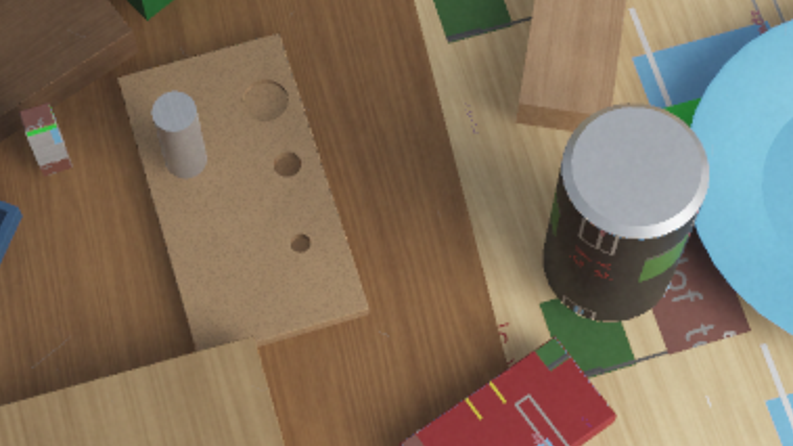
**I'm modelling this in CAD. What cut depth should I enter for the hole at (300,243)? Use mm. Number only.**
5

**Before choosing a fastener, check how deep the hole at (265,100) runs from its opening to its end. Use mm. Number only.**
4

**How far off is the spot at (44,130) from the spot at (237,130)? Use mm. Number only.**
102

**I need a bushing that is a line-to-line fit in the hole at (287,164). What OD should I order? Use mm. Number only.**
14

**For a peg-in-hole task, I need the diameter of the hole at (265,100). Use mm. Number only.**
24

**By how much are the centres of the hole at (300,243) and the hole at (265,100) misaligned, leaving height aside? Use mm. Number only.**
82

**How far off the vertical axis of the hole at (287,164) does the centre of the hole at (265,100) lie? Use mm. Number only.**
38

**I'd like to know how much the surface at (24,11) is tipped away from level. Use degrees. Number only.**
0

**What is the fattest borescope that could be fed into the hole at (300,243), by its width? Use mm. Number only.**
10

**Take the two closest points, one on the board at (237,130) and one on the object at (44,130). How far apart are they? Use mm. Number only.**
35

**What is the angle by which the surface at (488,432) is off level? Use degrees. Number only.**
0

